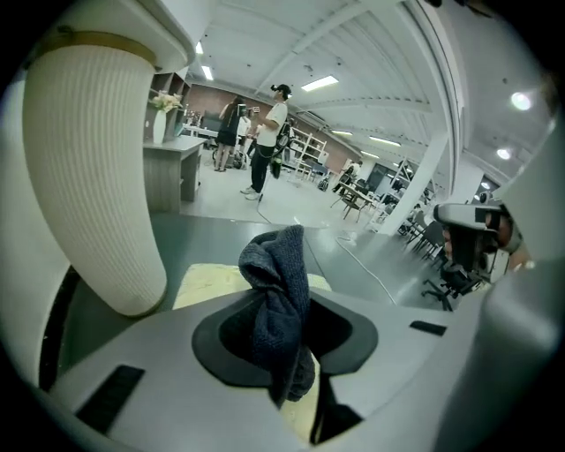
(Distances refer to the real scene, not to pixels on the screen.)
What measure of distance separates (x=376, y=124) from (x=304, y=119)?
10.018 feet

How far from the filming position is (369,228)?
291.0cm

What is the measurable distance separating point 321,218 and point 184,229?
2257 millimetres

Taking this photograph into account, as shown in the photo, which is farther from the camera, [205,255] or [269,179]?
[269,179]

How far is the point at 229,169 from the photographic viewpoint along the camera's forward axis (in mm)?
2924

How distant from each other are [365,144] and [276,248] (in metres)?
6.865

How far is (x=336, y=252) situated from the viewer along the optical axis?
1130mm

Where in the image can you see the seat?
[207,284]

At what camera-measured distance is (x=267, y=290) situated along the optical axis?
8.1cm

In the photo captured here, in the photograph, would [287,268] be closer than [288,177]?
Yes

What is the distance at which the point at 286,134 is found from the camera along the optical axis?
1.629 metres

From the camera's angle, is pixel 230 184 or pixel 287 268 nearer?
pixel 287 268

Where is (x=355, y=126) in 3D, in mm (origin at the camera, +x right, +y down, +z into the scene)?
(2998, -3903, 4256)

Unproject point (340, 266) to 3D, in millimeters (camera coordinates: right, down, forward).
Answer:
(472, 340, 980)

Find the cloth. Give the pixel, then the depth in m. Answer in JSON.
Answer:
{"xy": [275, 292], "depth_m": 0.080}

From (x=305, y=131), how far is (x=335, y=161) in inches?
75.52

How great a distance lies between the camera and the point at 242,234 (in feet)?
2.897

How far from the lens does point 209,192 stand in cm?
175.3

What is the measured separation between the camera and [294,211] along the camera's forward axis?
2.289 metres
